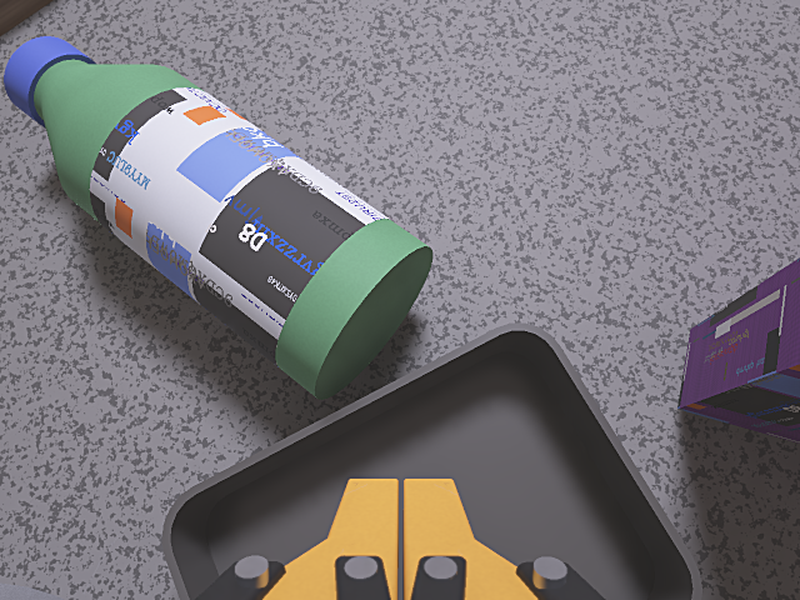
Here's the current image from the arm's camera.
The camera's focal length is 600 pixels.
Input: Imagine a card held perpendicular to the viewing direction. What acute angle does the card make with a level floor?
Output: Roughly 19 deg.
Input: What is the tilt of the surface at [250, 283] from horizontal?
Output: Roughly 35 deg.
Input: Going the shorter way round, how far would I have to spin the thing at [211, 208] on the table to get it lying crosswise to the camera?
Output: Roughly 38 deg.
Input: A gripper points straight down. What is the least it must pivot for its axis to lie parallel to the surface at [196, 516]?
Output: Roughly 0 deg.
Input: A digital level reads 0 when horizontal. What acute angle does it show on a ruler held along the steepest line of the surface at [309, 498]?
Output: Roughly 0 deg.
